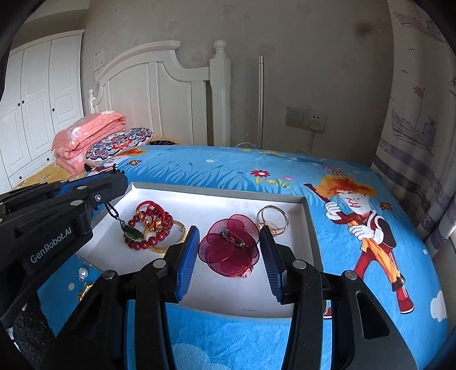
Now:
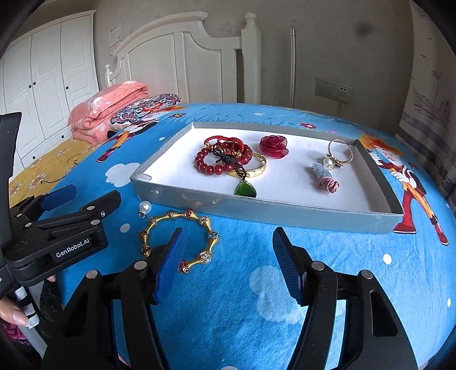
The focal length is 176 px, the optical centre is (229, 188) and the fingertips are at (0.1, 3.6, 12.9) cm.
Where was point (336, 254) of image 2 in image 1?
[229, 344]
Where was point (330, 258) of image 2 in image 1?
[220, 347]
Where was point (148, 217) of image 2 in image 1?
[85, 282]
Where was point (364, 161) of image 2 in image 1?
[306, 225]
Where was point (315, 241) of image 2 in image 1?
[208, 329]
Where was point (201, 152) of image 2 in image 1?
[131, 220]
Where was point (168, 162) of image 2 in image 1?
[103, 229]
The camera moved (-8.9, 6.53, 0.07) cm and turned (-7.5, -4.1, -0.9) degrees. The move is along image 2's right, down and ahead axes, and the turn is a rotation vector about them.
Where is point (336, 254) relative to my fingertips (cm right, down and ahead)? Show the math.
Same point in image 1: (229, 344)
Lens distortion: too large to triangulate
Depth: about 12.7 cm
Right of the camera: about 9.5 cm
Down from the camera: about 5.9 cm
From the fingertips = (right, down, depth) - fingertips = (9.5, 5.9, 12.7) - (0.1, 3.6, 12.9) = (9.4, 2.3, -0.2) cm
Would the fingertips close on that exact spot? no
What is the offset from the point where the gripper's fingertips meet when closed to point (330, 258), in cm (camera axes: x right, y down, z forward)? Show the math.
Same point in image 1: (220, 347)
Lens distortion: too large to triangulate
Depth: about 12.5 cm
Right of the camera: about 8.7 cm
Down from the camera: about 6.0 cm
From the fingertips = (right, down, depth) - fingertips = (8.7, 6.0, 12.5) - (0.1, 3.6, 12.9) = (8.6, 2.4, -0.4) cm
Would the fingertips close on that exact spot? no
